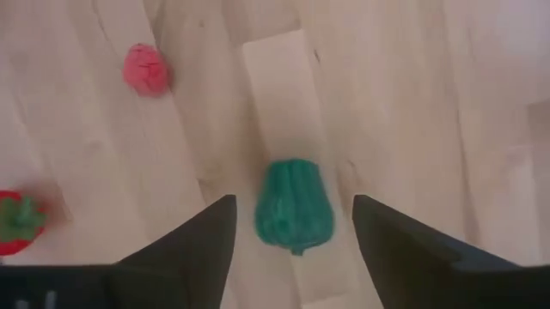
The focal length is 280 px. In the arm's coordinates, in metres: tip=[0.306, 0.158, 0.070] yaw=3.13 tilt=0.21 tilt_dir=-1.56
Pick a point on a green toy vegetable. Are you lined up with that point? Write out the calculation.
Green toy vegetable: at (292, 209)
Where the gripper would land: (290, 173)
Gap right in the picture ~ 0.001 m
Gap up in the picture ~ -0.019 m
Picture right, in the arm's axes = (cos(yaw), sin(yaw)) = (cos(3.13), sin(3.13)) = (-1.000, 0.012)
Picture up, in the arm's axes = (-sin(yaw), cos(yaw)) = (-0.012, -1.000)
Move = gap right * picture right + gap up * picture up = 0.001 * (-1.000, 0.012) + (-0.019) * (-0.012, -1.000) = (-0.001, 0.019) m
Goal = tip + move = (0.306, 0.158) + (-0.001, 0.019) = (0.305, 0.177) m
Distance to move = sqrt((-0.001)**2 + 0.019**2) = 0.019 m
Lined up (within 0.02 m)? 0.019 < 0.02, so yes
